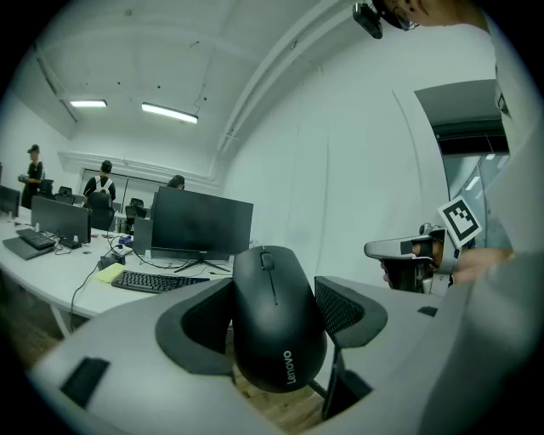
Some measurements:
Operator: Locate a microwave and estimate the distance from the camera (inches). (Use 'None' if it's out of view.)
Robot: None
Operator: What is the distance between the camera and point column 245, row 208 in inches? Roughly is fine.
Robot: 34in
